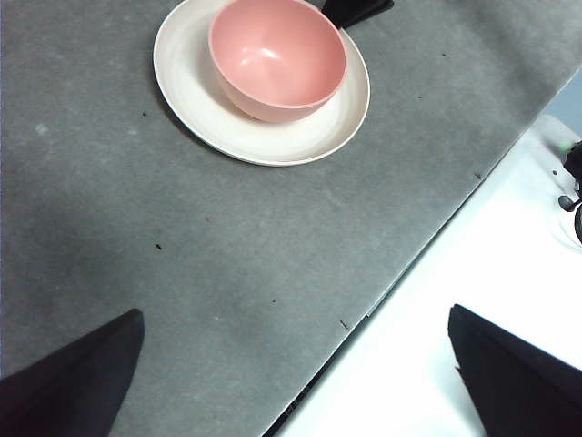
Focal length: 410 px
claw tip to the plate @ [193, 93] distance: 12.0 in
the bowl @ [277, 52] relative to gripper: 0.8 in left / 3.2 in up / 13.5 in forward
